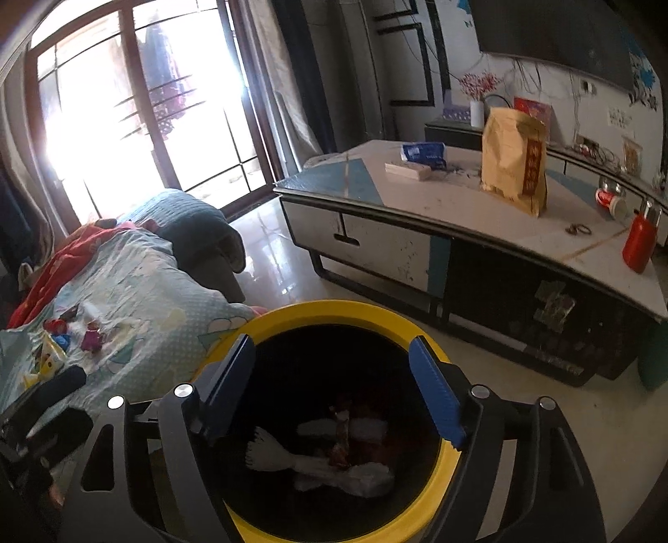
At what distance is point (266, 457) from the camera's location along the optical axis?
0.260 metres

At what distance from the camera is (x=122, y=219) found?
3.667ft

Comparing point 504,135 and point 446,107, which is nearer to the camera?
point 504,135

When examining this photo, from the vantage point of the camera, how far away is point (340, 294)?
105.0 centimetres

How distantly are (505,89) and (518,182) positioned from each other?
59.73 inches

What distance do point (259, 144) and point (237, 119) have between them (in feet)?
0.960

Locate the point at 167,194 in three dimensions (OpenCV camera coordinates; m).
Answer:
(-0.882, -0.429, 1.117)

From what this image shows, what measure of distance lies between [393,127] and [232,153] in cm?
142.2

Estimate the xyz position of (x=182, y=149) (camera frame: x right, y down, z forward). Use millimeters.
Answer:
(-1102, -916, 1480)

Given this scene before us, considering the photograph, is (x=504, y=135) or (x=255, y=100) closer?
(x=504, y=135)

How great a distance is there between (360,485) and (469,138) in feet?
5.968

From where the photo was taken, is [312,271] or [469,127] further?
[469,127]

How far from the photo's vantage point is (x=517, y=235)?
44.4 centimetres

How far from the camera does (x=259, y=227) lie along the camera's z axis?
1.701 meters

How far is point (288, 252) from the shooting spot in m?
1.382

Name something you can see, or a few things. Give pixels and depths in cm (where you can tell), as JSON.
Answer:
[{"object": "red bottle", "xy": [639, 242]}, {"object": "yellow paper bag", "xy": [514, 163], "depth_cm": 45.4}, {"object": "tissue pack", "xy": [424, 153], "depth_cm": 78.2}]

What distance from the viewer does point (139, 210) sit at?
107.8 centimetres

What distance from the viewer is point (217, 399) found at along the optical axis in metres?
0.076
